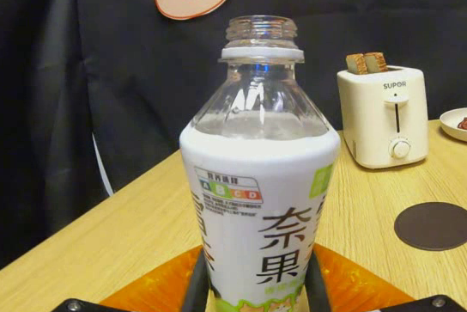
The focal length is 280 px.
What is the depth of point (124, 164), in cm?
82.9
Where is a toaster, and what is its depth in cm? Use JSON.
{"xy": [385, 123], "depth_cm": 34.9}
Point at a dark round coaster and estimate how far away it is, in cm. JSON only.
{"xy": [435, 224], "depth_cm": 22.6}
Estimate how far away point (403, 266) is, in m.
0.189
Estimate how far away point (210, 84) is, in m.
0.676
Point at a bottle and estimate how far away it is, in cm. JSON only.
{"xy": [260, 138], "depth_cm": 8.1}
